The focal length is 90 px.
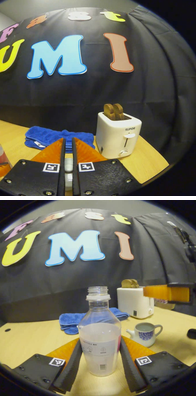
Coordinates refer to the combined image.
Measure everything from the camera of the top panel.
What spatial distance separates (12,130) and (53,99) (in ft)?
1.196

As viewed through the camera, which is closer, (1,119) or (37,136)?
(37,136)

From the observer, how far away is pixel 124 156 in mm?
247

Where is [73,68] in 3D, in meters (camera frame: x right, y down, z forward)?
(-0.118, -0.175, 0.435)

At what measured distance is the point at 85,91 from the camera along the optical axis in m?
0.461

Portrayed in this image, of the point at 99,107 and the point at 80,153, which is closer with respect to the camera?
the point at 80,153

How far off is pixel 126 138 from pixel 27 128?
1.871 feet

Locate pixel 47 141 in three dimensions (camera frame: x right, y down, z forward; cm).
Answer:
(-19.7, 21.8, 30.3)

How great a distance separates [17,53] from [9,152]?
692 millimetres

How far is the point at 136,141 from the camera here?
0.871 ft

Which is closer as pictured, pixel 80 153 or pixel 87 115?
pixel 80 153

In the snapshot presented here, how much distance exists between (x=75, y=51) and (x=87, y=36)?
16.2 centimetres

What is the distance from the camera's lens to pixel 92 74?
0.461m

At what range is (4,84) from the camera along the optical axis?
0.368m

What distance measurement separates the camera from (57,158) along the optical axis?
0.065 metres

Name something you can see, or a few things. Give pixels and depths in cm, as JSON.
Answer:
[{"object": "white teapot lid", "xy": [68, 166], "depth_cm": 5.7}]

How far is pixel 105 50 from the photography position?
0.469m

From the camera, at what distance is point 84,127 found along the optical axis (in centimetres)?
47.6
